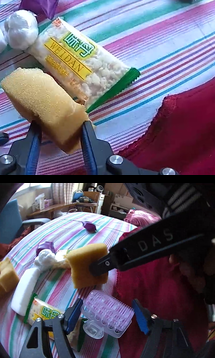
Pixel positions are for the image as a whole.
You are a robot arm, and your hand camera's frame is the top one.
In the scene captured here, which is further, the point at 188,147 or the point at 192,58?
the point at 192,58

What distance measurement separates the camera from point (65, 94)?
3.91 inches

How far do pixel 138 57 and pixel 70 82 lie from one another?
0.243 ft

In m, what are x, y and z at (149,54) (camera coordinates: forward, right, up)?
(0.180, 0.045, 0.033)

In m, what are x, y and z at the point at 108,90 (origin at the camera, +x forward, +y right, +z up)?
(0.158, 0.001, -0.003)

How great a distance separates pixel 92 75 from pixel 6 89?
76 mm

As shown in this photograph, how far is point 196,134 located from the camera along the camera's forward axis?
134mm

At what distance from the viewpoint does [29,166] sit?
7.1cm

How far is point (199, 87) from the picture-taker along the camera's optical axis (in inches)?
6.00

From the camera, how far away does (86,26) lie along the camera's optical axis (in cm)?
19.5

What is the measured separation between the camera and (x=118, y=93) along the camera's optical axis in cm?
16.5

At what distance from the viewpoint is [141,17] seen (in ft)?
0.635

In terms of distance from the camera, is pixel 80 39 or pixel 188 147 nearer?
pixel 188 147

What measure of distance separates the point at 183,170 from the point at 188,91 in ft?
0.222

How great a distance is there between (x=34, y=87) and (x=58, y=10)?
0.470 ft

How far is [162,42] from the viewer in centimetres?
18.3

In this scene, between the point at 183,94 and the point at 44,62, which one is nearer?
the point at 183,94

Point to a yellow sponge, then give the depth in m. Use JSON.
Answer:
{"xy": [43, 104], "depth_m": 0.095}
